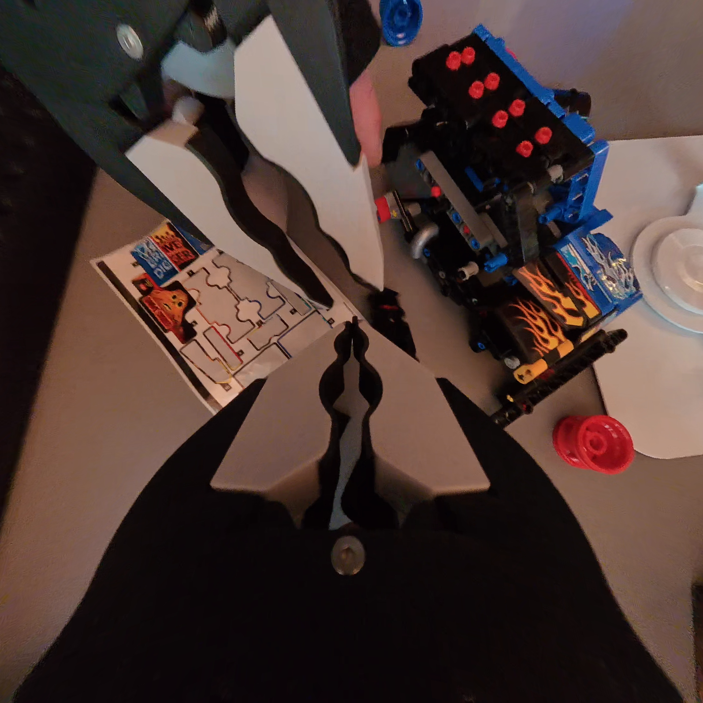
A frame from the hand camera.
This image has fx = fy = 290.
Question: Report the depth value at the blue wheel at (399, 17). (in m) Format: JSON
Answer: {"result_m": 0.229}

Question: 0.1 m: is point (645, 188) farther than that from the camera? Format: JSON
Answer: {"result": true}

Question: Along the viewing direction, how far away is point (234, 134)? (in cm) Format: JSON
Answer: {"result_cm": 13.4}

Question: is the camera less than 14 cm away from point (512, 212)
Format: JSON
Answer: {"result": true}

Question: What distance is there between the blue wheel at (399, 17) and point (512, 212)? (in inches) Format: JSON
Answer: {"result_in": 9.4}

